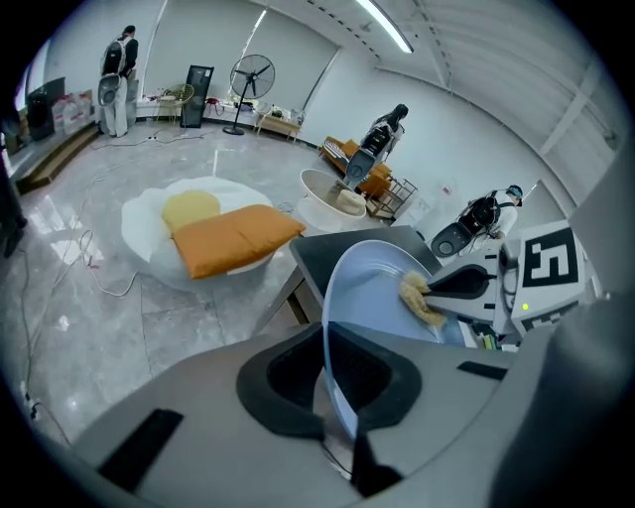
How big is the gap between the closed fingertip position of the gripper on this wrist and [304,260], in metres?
0.076

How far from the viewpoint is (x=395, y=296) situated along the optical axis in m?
0.174

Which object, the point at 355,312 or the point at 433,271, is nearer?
the point at 355,312

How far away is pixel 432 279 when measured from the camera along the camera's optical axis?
0.180m

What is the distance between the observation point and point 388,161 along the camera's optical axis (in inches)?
106.14

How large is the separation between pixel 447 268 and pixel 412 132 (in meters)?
3.508

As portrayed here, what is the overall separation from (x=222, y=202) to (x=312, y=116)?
349.5 cm

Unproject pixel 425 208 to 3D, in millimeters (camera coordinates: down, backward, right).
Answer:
(-700, -2132, 1764)

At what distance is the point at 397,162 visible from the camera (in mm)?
2574

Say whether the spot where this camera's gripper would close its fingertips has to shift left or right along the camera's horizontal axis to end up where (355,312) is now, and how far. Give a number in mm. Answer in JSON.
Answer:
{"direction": "right", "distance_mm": 30}

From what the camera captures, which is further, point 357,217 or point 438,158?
point 438,158

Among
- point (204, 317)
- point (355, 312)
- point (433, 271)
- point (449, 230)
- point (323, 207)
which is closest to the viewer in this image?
point (355, 312)

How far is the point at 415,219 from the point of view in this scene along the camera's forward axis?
7.488 feet

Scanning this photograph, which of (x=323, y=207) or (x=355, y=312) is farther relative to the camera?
(x=323, y=207)

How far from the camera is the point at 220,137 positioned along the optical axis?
5.668ft

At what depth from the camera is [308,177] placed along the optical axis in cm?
114.6

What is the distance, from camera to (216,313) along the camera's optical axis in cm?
68.1

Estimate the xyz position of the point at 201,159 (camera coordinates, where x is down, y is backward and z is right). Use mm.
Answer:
(-1042, -1282, -1322)

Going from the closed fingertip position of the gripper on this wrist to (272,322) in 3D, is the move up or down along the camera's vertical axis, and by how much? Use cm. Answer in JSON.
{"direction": "down", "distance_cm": 11.4}

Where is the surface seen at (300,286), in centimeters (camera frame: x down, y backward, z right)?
(4.7, -19.4, -2.5)

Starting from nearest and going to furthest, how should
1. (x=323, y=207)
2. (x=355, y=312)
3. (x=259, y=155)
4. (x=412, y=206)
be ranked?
(x=355, y=312) < (x=323, y=207) < (x=259, y=155) < (x=412, y=206)

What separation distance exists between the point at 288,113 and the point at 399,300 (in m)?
3.975

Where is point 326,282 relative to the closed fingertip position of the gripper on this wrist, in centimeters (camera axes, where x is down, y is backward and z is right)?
(-1.8, -5.6, 0.1)

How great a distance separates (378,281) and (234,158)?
217.4cm

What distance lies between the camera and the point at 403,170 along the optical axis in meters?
2.532

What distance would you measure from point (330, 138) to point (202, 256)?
3736 millimetres

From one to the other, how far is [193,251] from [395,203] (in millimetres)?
3200
